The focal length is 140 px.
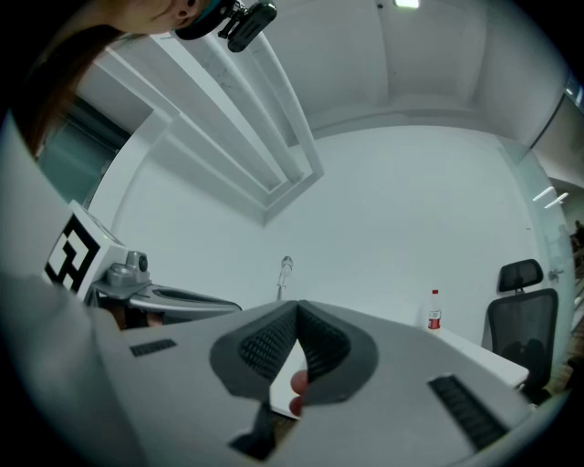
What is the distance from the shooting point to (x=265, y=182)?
120.4 centimetres

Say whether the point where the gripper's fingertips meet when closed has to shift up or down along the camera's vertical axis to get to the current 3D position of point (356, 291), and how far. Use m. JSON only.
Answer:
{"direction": "down", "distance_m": 0.288}

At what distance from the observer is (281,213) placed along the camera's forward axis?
3.628 ft

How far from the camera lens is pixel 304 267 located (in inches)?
35.03

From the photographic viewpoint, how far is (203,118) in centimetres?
62.8

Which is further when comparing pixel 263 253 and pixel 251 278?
pixel 263 253

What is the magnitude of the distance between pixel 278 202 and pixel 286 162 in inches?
13.23

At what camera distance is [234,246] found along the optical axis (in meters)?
0.84

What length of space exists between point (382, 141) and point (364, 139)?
0.16 m

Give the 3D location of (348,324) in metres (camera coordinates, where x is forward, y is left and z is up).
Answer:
(0.062, -0.028, -0.049)

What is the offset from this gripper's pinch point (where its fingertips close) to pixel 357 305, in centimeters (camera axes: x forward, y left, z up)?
(58.3, -36.1, -36.2)

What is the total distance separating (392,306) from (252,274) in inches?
35.85

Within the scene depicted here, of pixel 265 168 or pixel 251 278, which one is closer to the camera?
pixel 251 278

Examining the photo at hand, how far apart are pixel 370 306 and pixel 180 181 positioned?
1.22 metres

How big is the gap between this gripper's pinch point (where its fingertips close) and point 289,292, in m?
0.84

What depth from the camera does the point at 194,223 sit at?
630 mm

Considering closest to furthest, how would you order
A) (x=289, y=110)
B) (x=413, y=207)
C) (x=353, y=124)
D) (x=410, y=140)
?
(x=289, y=110) → (x=413, y=207) → (x=410, y=140) → (x=353, y=124)

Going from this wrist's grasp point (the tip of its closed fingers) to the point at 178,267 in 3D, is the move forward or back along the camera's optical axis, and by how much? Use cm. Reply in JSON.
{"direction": "forward", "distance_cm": 41.3}

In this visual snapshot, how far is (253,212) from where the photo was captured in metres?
1.05

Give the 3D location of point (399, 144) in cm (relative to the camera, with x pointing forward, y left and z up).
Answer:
(85.6, -85.6, 71.7)

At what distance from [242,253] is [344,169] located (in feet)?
3.24

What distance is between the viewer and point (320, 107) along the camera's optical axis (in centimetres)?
150.8

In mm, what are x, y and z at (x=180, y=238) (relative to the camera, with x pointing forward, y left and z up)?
(549, 548, -31)

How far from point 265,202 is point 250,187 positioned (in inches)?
8.13

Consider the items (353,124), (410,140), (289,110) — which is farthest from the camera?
(353,124)

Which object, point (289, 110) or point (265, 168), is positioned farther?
point (265, 168)

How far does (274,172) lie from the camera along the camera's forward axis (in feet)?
3.71
